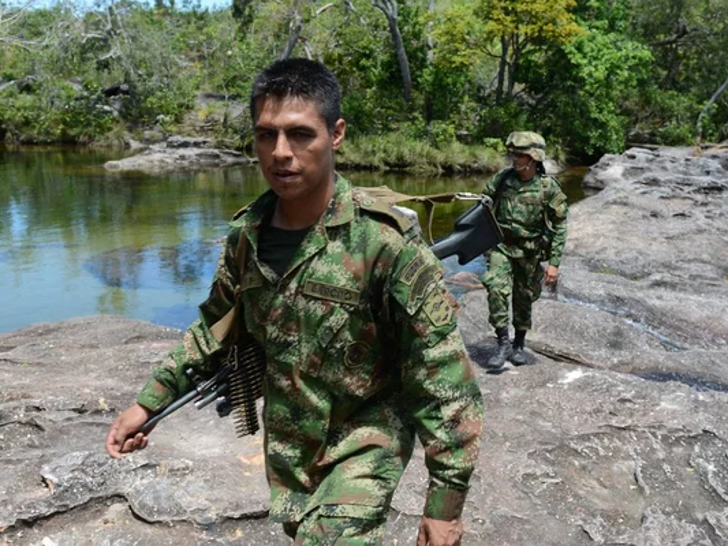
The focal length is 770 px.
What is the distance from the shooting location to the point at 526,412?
15.5ft

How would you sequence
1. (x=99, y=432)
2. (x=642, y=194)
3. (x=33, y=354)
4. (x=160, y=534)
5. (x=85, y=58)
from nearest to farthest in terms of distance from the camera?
(x=160, y=534)
(x=99, y=432)
(x=33, y=354)
(x=642, y=194)
(x=85, y=58)

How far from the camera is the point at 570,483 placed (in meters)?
3.85

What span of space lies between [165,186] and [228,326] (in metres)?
18.4

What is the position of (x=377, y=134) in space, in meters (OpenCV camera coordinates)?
(0.46, -4.65, 25.79)

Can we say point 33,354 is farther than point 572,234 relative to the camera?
No

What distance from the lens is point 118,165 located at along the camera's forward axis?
23791mm

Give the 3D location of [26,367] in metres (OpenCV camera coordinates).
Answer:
(-2.36, 0.66, 5.35)

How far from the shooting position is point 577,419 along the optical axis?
15.1 ft

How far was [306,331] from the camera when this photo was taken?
81.2 inches

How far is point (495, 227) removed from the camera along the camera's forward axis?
3.32 meters

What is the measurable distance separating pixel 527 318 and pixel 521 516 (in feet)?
9.03

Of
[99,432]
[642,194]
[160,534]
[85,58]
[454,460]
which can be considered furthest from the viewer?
[85,58]

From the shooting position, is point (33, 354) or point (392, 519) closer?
point (392, 519)

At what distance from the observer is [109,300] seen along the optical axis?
8.88 m

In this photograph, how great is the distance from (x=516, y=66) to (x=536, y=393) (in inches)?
889

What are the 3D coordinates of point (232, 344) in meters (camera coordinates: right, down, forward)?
(-0.40, 0.22, 2.35)

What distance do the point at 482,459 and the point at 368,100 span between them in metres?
24.3

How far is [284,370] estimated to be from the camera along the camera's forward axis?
84.0 inches

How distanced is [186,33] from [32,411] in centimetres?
4555

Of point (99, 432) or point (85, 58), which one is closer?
point (99, 432)

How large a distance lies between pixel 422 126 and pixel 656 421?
873 inches

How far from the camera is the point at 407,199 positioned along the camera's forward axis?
2346mm
